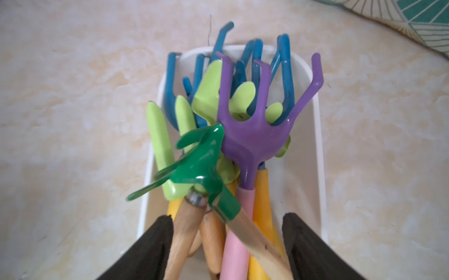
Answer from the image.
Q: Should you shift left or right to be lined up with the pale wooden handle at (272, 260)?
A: Right.
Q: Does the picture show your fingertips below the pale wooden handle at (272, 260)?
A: No.
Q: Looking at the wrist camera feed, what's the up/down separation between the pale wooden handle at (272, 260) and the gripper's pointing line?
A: Down 4.1 cm.
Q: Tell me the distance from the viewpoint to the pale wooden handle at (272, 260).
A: 11.7 cm.
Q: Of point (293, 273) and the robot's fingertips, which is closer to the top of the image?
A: The robot's fingertips.
